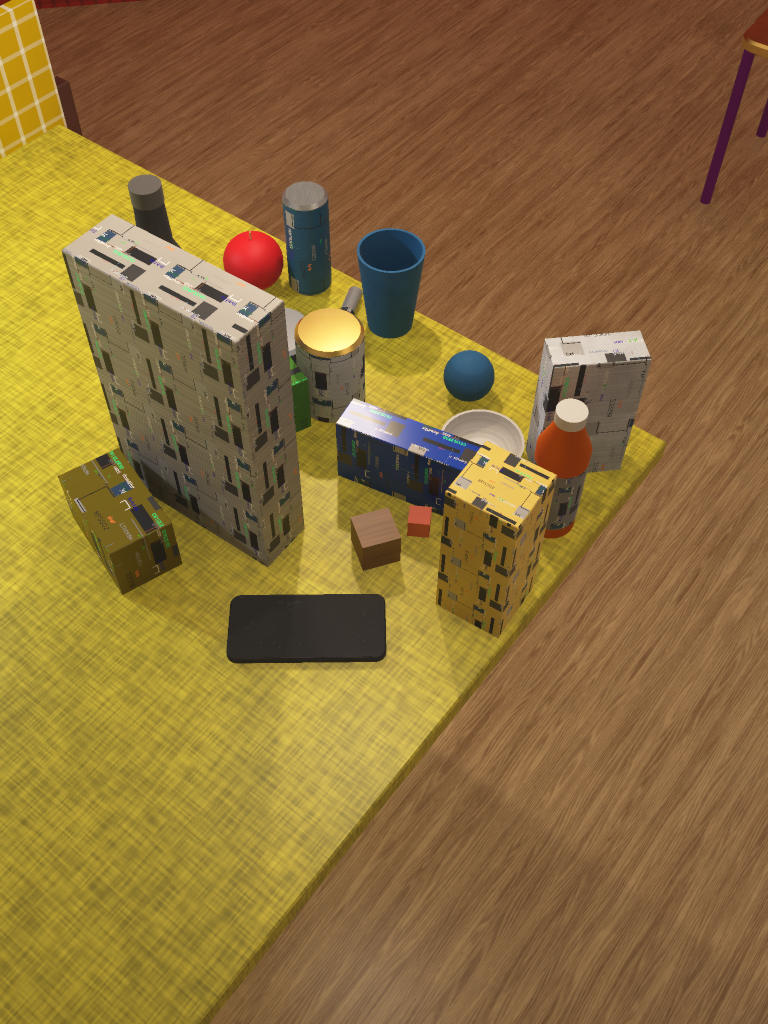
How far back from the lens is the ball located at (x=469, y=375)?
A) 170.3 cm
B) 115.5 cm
B) 115.5 cm
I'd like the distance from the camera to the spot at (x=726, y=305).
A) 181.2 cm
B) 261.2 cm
B) 261.2 cm
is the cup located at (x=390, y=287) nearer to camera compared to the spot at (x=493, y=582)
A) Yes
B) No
B) No
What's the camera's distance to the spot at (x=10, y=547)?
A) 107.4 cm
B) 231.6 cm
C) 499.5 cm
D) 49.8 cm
A) 107.4 cm
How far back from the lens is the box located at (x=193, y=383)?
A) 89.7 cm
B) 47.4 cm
A) 89.7 cm
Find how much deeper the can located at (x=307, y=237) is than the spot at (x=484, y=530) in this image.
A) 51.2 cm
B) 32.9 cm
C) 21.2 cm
B) 32.9 cm
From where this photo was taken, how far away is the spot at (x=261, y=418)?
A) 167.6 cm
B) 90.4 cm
B) 90.4 cm
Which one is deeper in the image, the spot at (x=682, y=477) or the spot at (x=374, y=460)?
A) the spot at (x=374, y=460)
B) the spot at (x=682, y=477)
B) the spot at (x=682, y=477)
